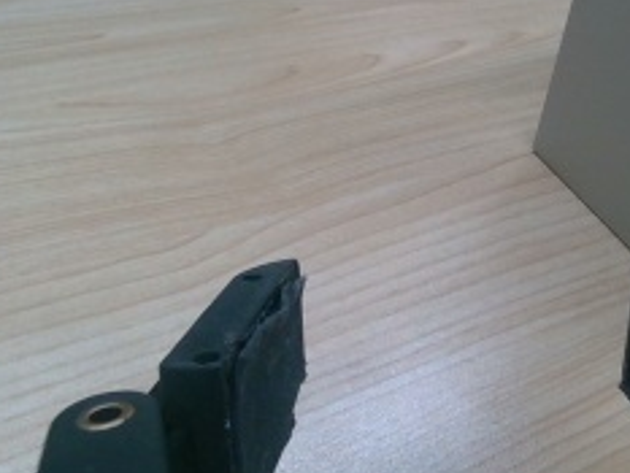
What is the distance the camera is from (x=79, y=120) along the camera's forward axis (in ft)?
0.81

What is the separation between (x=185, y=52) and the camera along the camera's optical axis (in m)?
0.29

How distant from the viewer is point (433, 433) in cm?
14.4

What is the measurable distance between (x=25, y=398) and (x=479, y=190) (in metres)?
0.16

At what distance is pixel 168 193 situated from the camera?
0.21m

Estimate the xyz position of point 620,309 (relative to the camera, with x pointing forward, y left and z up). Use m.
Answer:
(0.171, -0.096, -0.023)

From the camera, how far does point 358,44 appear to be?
11.74 inches

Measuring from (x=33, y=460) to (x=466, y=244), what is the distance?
0.14 meters

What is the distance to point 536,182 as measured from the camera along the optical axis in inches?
8.57

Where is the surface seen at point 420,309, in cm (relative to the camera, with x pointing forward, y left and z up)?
(17.4, -3.2, -2.2)

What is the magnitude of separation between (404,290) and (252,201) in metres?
0.07

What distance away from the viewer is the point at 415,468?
13.7cm

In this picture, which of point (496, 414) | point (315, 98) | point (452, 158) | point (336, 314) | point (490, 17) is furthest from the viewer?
point (490, 17)

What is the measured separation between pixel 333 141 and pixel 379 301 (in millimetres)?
84

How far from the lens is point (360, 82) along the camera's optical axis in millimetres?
272

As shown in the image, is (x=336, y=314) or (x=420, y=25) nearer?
(x=336, y=314)

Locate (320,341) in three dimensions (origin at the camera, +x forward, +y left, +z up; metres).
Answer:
(0.166, -0.002, -0.030)

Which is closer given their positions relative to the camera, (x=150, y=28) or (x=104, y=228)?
(x=104, y=228)

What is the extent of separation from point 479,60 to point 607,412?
0.644 feet

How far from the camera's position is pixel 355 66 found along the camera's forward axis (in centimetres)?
28.1

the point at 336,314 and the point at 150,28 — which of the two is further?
the point at 150,28

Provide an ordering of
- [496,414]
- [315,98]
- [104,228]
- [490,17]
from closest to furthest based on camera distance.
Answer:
[496,414], [104,228], [315,98], [490,17]

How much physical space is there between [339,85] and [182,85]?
0.07 m
